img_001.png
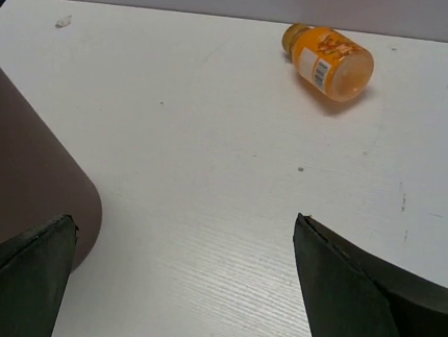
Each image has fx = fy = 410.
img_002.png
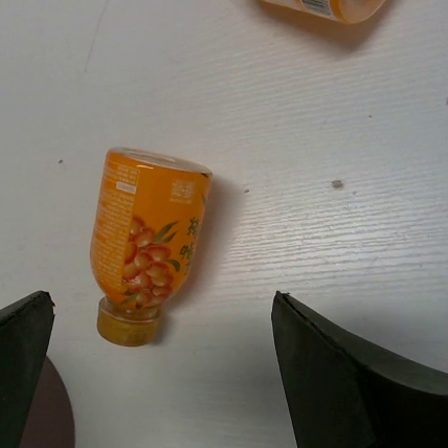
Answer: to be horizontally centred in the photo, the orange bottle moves right.
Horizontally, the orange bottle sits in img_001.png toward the right.
